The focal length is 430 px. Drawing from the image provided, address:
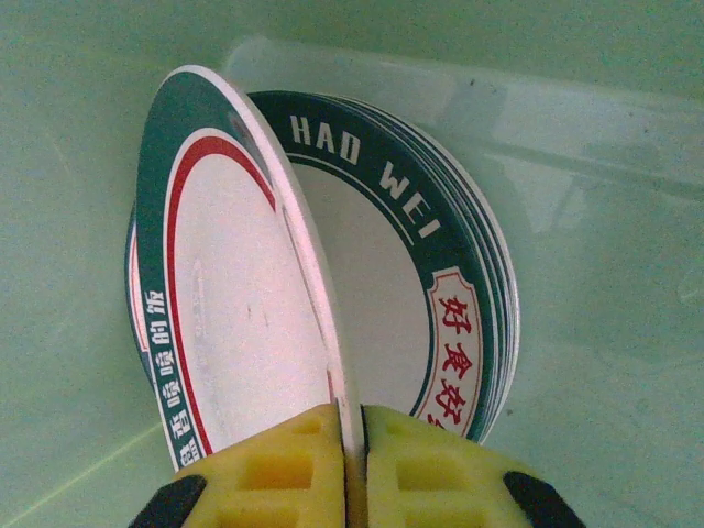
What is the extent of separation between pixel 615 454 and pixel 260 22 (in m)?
0.240

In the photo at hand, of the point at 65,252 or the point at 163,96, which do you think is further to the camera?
the point at 65,252

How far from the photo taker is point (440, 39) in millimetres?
168

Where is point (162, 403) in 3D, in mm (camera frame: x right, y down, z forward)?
(-86, 64, 199)

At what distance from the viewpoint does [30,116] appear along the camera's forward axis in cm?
15.7

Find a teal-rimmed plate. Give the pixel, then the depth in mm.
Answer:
(242, 286), 153 mm

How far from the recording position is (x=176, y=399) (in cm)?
19.9

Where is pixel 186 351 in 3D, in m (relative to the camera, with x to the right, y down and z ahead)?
(-0.075, 0.040, 0.200)

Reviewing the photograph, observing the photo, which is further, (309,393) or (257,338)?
(257,338)

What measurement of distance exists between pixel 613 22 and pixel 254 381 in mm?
175

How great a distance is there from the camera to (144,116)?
0.193 metres

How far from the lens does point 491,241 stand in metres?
0.138

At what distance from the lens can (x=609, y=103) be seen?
5.66 inches

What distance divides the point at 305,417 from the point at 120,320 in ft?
0.571

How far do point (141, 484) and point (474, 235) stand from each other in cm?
19.3

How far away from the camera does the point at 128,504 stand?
19.5 cm

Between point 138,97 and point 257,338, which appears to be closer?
point 257,338

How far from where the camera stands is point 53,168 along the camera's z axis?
17.0cm
